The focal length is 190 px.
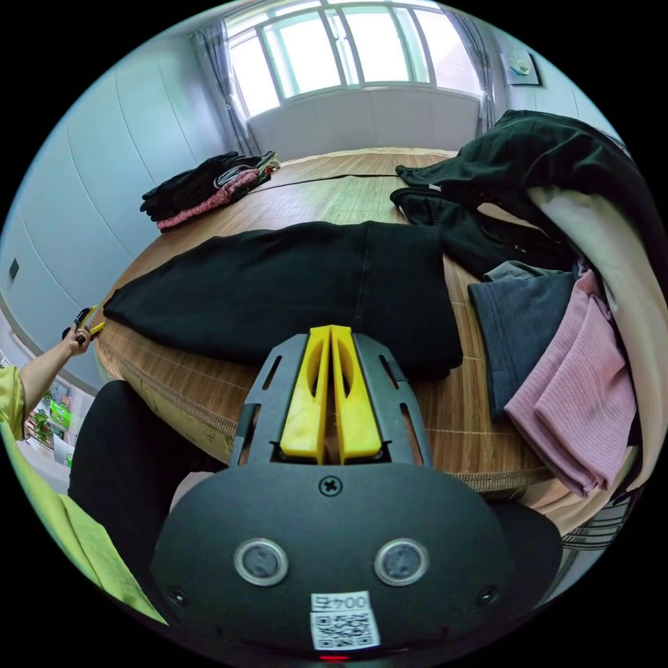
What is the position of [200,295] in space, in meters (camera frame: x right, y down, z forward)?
(-0.198, -0.064, 0.239)

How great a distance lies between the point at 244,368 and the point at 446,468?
19.8cm

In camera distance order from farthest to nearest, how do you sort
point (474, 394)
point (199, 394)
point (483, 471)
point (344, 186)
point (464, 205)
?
point (344, 186) > point (464, 205) > point (199, 394) > point (474, 394) > point (483, 471)

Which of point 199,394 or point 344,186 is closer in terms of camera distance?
point 199,394

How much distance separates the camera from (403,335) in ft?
0.478

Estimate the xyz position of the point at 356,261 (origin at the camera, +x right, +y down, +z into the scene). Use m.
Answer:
(0.023, -0.084, 0.201)

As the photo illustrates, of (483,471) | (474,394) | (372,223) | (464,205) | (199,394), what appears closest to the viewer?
(483,471)

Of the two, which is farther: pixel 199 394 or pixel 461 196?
pixel 461 196

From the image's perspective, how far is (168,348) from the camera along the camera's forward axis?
0.223 meters

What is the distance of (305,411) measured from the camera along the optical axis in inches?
2.79

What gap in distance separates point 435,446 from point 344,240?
0.232 m

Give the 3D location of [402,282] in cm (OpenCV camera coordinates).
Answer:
(6.3, -5.3, 17.3)

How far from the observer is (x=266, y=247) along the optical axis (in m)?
0.253

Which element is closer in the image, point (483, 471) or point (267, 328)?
point (483, 471)

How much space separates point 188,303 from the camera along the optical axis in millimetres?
236

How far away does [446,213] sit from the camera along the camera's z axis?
0.259 m

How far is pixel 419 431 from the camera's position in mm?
64

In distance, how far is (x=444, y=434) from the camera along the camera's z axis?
0.402 feet

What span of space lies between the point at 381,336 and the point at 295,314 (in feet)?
0.276

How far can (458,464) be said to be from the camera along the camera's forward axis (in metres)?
0.108

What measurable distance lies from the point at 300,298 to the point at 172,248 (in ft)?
2.263

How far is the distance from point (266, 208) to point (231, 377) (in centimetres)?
49.1

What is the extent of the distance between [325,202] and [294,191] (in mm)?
192
